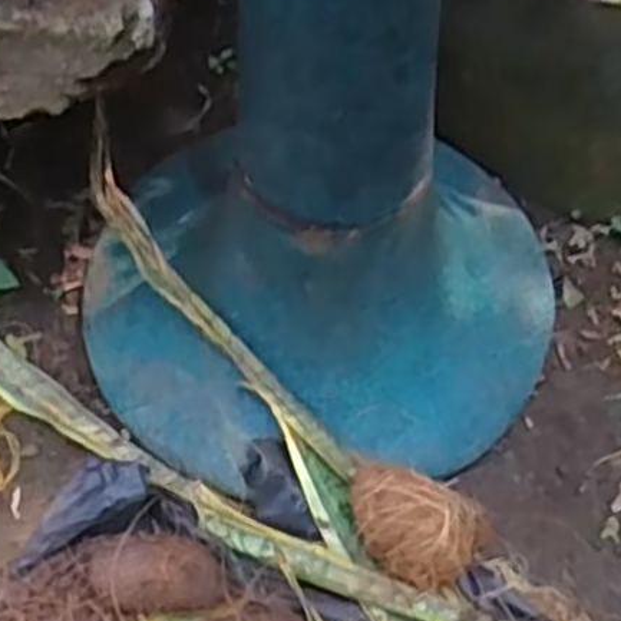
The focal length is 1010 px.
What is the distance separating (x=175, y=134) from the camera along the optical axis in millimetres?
722

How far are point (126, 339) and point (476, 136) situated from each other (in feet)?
0.85

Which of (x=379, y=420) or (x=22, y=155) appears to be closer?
(x=379, y=420)

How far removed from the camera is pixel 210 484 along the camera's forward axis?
566 mm

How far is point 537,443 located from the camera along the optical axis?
59.8 cm

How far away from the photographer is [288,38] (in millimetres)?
390

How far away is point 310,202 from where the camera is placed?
0.47 m

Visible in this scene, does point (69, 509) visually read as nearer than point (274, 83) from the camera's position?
No

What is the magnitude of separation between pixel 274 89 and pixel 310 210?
7.3cm

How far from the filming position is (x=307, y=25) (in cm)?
38.1

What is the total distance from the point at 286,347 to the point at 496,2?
0.731ft

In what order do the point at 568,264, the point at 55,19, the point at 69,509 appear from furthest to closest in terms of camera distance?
1. the point at 568,264
2. the point at 69,509
3. the point at 55,19

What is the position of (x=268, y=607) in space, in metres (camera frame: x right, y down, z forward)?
(-0.022, 0.156, 0.522)

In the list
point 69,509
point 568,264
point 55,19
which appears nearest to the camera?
point 55,19

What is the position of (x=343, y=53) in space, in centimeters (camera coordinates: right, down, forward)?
(1.2, -9.7, 38.6)

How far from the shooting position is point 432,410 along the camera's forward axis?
0.58 m

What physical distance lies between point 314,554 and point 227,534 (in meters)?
0.05

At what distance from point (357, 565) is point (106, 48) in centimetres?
30.4

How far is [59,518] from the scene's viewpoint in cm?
54.2

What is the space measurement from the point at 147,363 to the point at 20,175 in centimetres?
18.8

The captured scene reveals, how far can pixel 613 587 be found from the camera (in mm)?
552

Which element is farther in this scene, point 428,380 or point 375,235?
point 428,380

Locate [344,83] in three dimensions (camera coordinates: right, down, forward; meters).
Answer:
(0.013, -0.088, 0.398)
